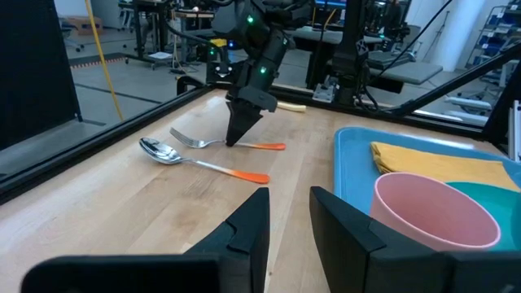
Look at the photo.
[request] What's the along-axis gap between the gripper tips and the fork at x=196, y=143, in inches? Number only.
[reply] 13.3
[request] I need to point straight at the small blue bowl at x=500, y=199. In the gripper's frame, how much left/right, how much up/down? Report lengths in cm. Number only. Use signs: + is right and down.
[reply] (+32.3, +13.7)
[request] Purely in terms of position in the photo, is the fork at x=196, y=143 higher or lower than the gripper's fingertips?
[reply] higher
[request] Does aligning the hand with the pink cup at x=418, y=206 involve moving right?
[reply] yes
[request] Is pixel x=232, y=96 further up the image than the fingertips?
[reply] yes
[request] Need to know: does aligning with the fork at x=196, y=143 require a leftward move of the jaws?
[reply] yes
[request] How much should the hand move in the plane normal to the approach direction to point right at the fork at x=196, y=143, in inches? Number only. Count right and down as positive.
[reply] (-5.0, +3.6)
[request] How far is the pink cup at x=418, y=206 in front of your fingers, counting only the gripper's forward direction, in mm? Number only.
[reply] 101
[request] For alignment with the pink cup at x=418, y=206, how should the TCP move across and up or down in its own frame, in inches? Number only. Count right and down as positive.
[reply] (+4.9, +2.7)
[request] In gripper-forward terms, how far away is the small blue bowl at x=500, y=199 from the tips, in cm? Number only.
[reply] 22.6
